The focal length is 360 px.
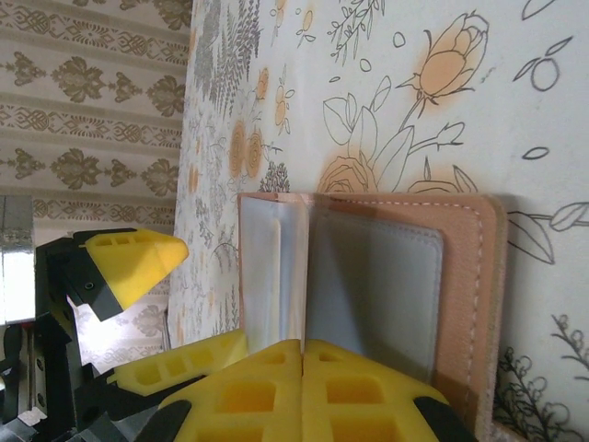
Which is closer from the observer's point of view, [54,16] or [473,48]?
[473,48]

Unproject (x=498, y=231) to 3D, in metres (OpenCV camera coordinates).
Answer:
(0.035, 0.002, 0.062)

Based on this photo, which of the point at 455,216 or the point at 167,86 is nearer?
the point at 455,216

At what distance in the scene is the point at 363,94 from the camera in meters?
0.111

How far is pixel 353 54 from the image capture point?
118 millimetres

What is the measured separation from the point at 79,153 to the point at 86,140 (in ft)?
0.081

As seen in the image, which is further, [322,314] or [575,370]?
[322,314]

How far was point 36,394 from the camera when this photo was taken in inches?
5.80

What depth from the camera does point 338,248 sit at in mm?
109

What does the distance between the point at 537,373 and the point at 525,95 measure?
0.160ft

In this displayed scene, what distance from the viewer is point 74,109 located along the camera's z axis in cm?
57.1

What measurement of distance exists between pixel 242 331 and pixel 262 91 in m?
0.132

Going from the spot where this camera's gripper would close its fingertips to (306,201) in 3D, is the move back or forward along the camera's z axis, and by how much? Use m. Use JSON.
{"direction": "forward", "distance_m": 0.032}

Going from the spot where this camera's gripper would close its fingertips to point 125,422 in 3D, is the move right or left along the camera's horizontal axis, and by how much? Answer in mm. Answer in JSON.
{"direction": "left", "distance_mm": 65}

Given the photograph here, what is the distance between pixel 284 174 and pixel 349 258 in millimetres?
74

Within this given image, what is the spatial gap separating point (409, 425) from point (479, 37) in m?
0.075

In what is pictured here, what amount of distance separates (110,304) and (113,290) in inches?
0.44

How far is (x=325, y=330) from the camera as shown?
0.379 ft

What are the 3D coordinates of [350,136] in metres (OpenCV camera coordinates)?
(0.017, -0.027, 0.117)

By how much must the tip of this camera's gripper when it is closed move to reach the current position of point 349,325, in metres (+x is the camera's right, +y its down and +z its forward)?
(0.014, -0.005, 0.010)

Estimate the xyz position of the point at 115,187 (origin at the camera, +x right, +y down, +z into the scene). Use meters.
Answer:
(-0.316, -0.058, 0.622)

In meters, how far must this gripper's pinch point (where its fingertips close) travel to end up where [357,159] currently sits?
0.061

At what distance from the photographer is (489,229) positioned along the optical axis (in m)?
0.063

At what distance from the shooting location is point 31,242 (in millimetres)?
129

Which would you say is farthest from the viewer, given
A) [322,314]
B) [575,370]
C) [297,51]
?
[297,51]

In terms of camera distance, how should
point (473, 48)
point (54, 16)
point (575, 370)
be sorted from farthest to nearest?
1. point (54, 16)
2. point (473, 48)
3. point (575, 370)

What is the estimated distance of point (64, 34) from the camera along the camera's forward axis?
1.783 ft
